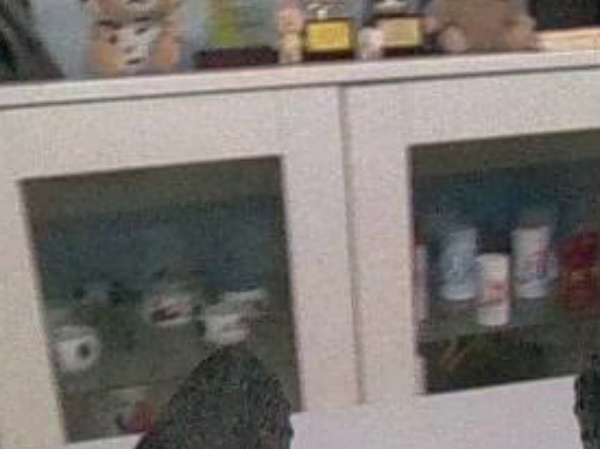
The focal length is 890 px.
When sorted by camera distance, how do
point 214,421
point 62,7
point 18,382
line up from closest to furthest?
point 214,421
point 18,382
point 62,7

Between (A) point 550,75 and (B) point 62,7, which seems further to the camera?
(B) point 62,7

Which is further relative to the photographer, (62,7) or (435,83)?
(62,7)

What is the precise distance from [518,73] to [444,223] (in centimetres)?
17.8

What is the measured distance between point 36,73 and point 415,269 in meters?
0.521

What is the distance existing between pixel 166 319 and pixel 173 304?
0.017 metres

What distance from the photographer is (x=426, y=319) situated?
0.959 metres

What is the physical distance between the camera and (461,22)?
1.155 metres

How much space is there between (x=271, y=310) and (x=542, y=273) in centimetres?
32.3

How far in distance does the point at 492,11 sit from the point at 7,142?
63.8 cm

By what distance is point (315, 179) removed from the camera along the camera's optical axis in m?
0.873

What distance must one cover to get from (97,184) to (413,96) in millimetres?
311

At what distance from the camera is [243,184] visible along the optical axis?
0.875 metres

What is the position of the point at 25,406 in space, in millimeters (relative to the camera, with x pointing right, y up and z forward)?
(-259, -173, 851)

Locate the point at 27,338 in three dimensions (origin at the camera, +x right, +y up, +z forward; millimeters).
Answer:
(-252, -108, 842)

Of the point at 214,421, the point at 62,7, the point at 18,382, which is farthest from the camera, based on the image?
the point at 62,7

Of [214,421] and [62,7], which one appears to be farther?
[62,7]

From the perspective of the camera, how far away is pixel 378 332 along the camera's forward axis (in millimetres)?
911

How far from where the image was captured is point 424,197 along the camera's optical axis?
3.105 ft

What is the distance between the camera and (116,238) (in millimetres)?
882

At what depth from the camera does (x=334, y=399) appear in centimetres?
91.3

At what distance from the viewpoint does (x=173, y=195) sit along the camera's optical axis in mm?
866

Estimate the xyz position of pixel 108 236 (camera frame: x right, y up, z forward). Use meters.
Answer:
(-0.183, -0.014, 0.879)
